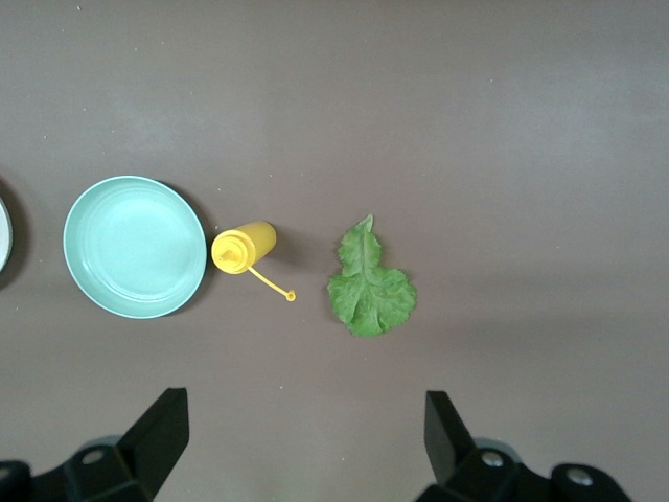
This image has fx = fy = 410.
Q1. The point at (225, 237) vs the point at (553, 24): is the first one farther from the camera?
A1. no

Q2. Give the depth of the point at (319, 162) relative to the camera.
A2. 546 mm

Q3. Along the viewing direction, how far away is the point at (612, 387)?
A3. 588 mm

Q4. Tell me if the point at (54, 207) is beyond 1200 mm from the camera.
A4. no

Q5. How much is the distance from the point at (225, 237) to the point at (462, 268)?
A5. 328 mm

Q6. How far into the scene is the point at (462, 268), counting from the camera?
A6. 565 mm

Q7. Tell me how far it is between the point at (553, 24) and the point at (395, 96).
A7. 216 mm

Q8. depth of the point at (395, 96)
A8. 529 mm

